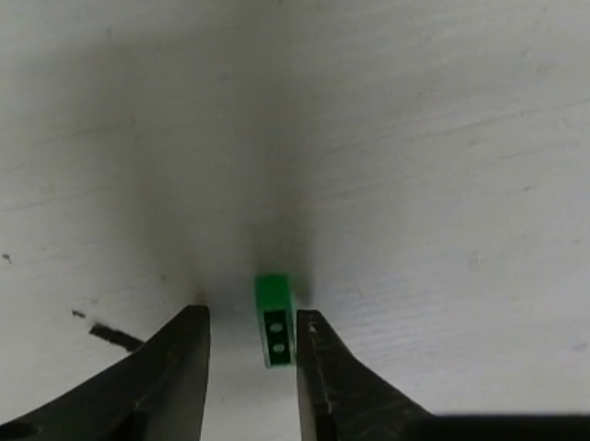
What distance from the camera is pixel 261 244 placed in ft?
0.444

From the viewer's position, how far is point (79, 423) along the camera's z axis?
75 millimetres

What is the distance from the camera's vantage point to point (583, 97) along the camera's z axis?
11.7 centimetres

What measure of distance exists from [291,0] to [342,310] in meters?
0.080

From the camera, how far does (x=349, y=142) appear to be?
11.9 cm

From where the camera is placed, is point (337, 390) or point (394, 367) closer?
point (337, 390)

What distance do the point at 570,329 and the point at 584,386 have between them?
0.034 meters

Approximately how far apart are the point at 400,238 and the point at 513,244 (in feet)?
0.089

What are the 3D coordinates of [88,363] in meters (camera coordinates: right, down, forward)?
(-0.056, 0.038, 0.159)

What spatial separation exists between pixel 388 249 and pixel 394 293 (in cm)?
1.6

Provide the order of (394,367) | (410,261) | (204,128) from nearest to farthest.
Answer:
1. (204,128)
2. (410,261)
3. (394,367)

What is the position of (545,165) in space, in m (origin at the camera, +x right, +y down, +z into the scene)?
(0.052, -0.011, 0.127)

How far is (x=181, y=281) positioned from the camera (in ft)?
0.462

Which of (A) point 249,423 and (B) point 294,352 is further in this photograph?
(A) point 249,423

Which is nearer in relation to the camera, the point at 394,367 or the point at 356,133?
the point at 356,133

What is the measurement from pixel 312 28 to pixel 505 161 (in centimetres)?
5.0

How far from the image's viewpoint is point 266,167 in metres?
0.121

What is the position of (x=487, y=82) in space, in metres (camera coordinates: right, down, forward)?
(0.035, -0.025, 0.113)

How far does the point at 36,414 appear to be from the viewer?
3.16 inches

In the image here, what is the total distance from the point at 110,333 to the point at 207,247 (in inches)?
1.57

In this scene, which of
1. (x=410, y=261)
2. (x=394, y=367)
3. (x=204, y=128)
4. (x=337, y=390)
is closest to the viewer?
(x=337, y=390)

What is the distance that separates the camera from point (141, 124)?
0.368 feet

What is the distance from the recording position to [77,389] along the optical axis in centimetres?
9.1
